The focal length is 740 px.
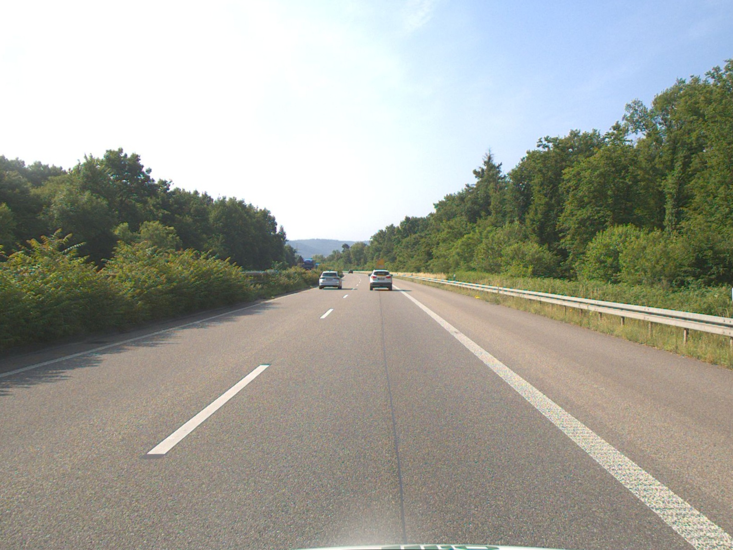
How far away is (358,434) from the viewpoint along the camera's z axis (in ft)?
23.1

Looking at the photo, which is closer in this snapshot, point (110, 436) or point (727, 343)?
point (110, 436)

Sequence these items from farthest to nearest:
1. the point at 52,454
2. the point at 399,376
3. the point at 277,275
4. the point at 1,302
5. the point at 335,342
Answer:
the point at 277,275 → the point at 335,342 → the point at 1,302 → the point at 399,376 → the point at 52,454

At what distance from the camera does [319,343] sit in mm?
15891

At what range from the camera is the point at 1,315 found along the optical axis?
40.8ft

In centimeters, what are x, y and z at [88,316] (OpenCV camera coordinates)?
(-615, 86, 1666)

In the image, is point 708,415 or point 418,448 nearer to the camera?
point 418,448

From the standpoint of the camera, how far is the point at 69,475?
566cm

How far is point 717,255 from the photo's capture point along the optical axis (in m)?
38.9

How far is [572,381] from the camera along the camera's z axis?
34.2 ft

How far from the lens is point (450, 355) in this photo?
1356 centimetres

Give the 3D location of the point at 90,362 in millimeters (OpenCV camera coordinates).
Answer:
(-4550, 1377, 12433)

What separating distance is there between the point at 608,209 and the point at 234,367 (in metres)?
60.0

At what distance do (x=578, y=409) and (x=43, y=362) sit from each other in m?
8.74

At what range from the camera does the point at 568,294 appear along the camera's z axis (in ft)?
93.8

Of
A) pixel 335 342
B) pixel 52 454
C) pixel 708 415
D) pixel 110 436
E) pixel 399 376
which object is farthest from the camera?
pixel 335 342

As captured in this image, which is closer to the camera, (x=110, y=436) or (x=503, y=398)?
(x=110, y=436)

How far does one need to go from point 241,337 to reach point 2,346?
548cm

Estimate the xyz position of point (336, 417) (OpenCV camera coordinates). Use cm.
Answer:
(-31, 142, 780)

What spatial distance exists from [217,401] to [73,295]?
26.8 ft

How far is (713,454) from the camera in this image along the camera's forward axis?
6.21 m

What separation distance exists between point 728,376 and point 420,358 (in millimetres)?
5020

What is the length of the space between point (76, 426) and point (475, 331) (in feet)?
42.7
